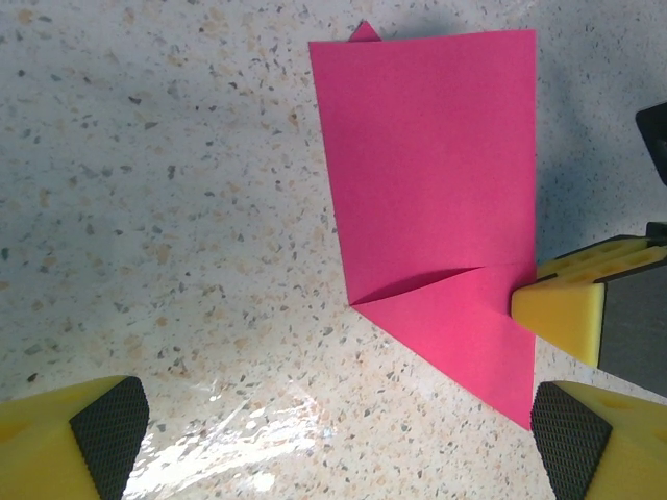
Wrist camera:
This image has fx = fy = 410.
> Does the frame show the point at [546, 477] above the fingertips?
No.
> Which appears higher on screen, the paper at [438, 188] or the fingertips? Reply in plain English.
The paper at [438, 188] is higher in the frame.
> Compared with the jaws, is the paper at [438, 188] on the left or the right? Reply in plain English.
Right, I think.
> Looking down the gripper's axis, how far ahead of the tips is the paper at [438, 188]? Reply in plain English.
Something like 9.9 centimeters.
